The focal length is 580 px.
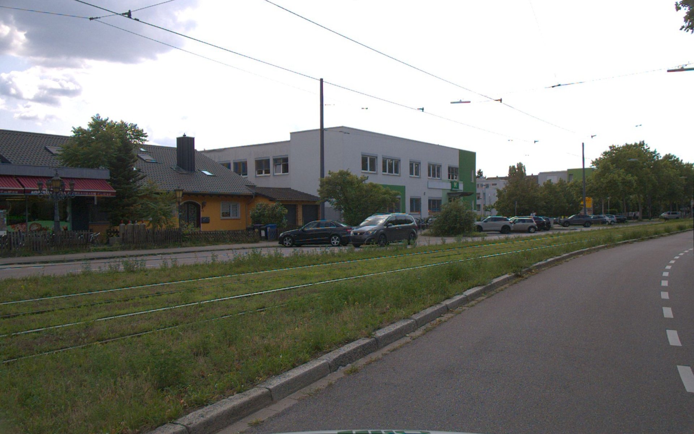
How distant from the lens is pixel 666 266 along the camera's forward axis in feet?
52.6

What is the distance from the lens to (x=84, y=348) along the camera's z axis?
6.51m

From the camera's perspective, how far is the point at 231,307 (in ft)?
31.7

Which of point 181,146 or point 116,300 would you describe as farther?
point 181,146

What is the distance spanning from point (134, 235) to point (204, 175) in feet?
56.9

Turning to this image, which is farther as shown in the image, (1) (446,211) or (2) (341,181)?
(1) (446,211)

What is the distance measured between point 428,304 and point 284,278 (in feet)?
19.1

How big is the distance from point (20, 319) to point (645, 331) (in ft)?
29.4

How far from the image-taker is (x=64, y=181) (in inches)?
1222

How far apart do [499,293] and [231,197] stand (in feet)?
123

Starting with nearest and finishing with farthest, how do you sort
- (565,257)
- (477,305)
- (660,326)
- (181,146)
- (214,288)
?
1. (660,326)
2. (477,305)
3. (214,288)
4. (565,257)
5. (181,146)

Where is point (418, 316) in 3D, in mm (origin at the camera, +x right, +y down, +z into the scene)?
(871, 1310, 7794)

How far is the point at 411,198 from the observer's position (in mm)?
63241

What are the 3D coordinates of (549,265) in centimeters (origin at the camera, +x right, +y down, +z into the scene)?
(554, 139, 1644)

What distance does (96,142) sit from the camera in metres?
33.4

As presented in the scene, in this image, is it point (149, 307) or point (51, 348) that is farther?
point (149, 307)

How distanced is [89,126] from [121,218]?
653 centimetres

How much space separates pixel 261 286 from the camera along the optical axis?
500 inches

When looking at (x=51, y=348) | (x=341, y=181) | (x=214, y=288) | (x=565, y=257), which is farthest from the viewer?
(x=341, y=181)

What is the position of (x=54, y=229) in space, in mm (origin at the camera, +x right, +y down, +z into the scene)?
(-16219, 853, 31710)

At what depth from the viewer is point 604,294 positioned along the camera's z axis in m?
10.7

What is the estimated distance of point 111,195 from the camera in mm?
32157

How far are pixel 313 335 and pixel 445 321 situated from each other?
2.44 metres
